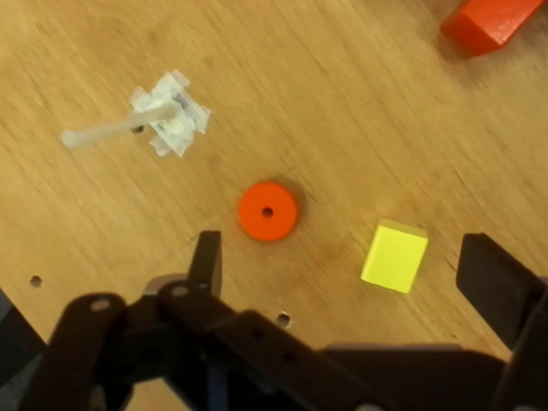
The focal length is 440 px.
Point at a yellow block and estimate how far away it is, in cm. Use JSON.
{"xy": [394, 256], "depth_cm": 25.0}
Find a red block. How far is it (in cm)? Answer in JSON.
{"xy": [497, 14], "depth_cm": 21.8}
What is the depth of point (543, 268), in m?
0.269
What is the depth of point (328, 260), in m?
0.284
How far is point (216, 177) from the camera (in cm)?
28.3
